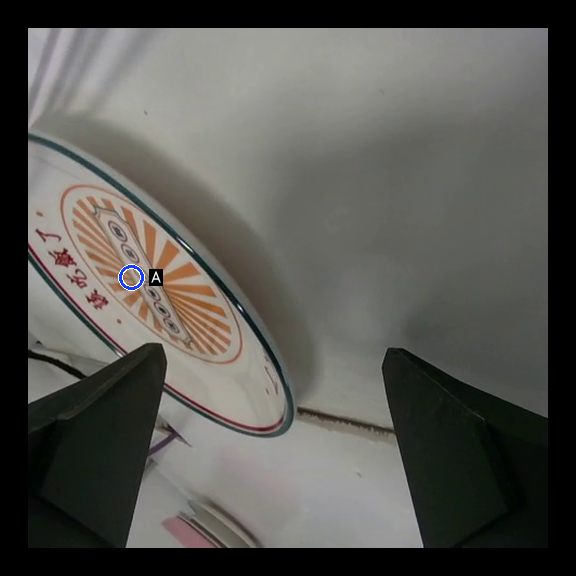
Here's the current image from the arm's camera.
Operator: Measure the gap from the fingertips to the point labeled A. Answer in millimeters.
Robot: Roughly 127 millimetres
